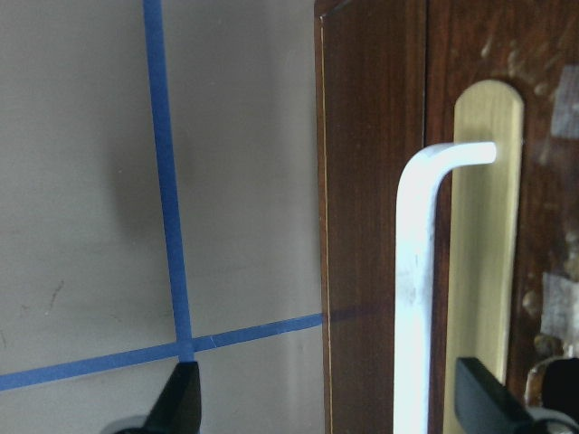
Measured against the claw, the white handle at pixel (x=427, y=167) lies right.
